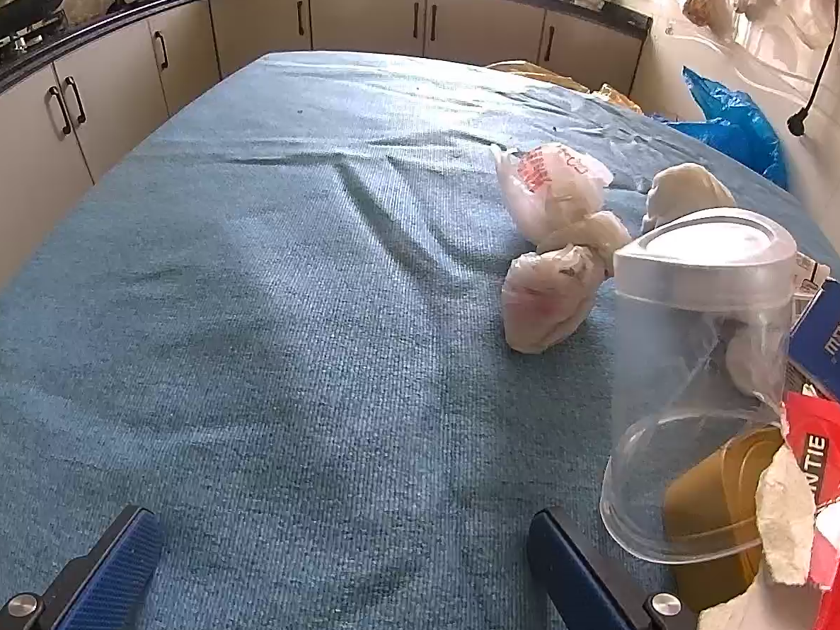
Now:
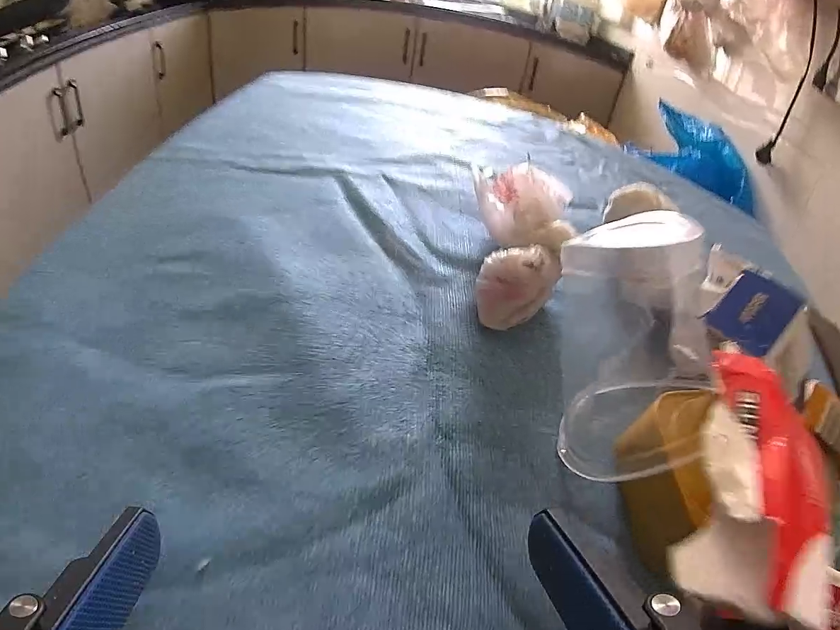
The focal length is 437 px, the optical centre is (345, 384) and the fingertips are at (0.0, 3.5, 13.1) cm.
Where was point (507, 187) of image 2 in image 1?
[535, 169]
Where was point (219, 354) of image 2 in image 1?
[189, 401]
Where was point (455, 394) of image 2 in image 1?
[475, 444]
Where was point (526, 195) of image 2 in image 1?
[559, 178]
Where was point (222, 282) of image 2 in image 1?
[199, 304]
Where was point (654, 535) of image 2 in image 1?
[694, 603]
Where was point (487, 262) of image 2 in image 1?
[515, 268]
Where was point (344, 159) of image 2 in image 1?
[346, 142]
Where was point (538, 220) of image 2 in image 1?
[576, 209]
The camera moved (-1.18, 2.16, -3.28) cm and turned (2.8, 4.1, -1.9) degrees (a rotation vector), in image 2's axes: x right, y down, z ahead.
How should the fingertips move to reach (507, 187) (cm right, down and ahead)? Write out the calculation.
In image 1: (535, 169)
Lens distortion: significant, but it mostly cancels in the depth
With the camera's turn undone = (535, 169) rotated by (-2.8, -4.1, 1.9) degrees = (502, 206)
Disparity in y = 206 - 187 = 19 px
Pixels from centre = 206 - 384 = -178 px
Depth = (focal length * move down - pixels from centre * move ahead) / disparity = (437 * 2.16 - (-178) * (-3.28)) / 19 = (943.92 - 583.84) / 19 = 360.08 / 19 = 19.0 cm
Right of the camera ~ 7.9 cm
Down from the camera ~ -9.8 cm
From the fingertips = (right, down, depth) - fingertips = (7.9, -9.8, 19.0) - (0.0, 3.5, 13.1) = (7.9, -13.3, 5.9) cm
If I closed now, would that point be between the fingertips? no
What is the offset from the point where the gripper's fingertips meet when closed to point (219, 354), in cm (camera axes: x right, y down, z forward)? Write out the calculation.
In image 1: (189, 401)
Lens distortion: small
With the camera's turn undone = (189, 401) rotated by (-2.8, -4.1, 1.9) degrees = (151, 417)
Disparity in x = 151 - 219 = -68 px
Pixels from centre = 151 - 345 = -194 px
Depth = (focal length * move right - pixels from centre * move ahead) / disparity = (437 * (-1.18) - (-194) * (-3.28)) / (-68) = (-515.66 - 636.32) / (-68) = -1151.98 / (-68) = 16.9 cm
Right of the camera = (x - centre x) * depth / focal length = (219 - 345) * 16.9 / 437 = -4.9 cm
Down from the camera = (y - centre y) * depth / focal length = (354 - 384) * 16.9 / 437 = -1.2 cm
From the fingertips = (right, down, depth) - fingertips = (-4.9, -1.2, 16.9) - (0.0, 3.5, 13.1) = (-4.9, -4.7, 3.8) cm
If I closed now, would that point be between the fingertips? no
